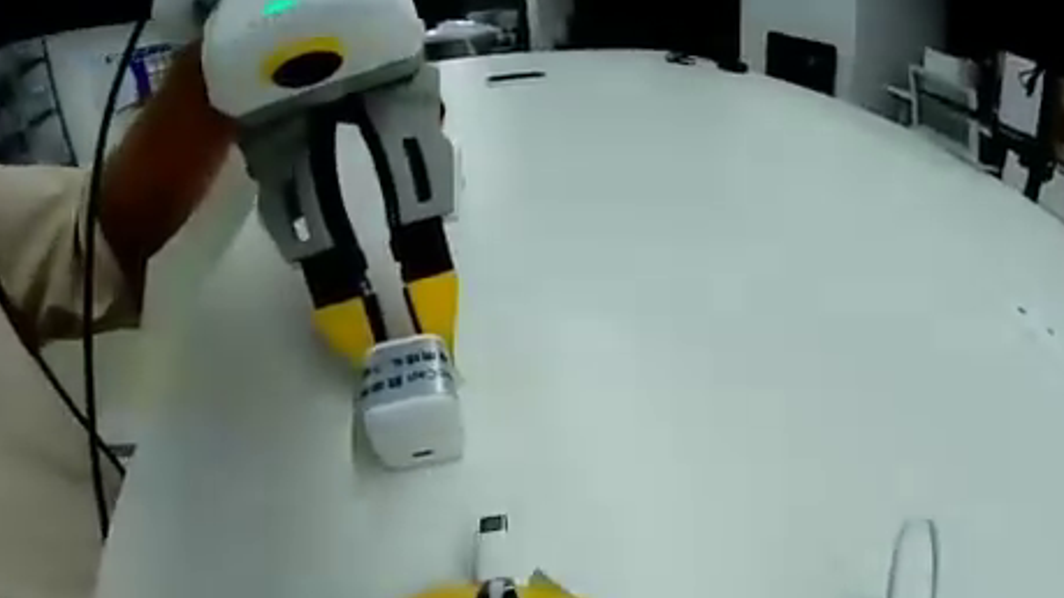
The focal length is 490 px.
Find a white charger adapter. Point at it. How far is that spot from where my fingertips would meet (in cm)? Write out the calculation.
Where the fingertips would meet: pixel (532, 546), depth ≈ 12.8 cm
White charger adapter: pixel (406, 395), depth ≈ 16.7 cm
Forward = object depth − fingertip depth = 16.7 − 12.8 = 3.9 cm
Right of the fingertips ≈ -4.1 cm
Down from the fingertips ≈ -3.9 cm
Distance = √(forward² + right² + down²) = √(3.9² + (-4.1)² + (-3.9)²) = 6.9 cm
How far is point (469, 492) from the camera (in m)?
0.171
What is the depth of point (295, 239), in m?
0.185
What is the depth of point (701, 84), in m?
0.858
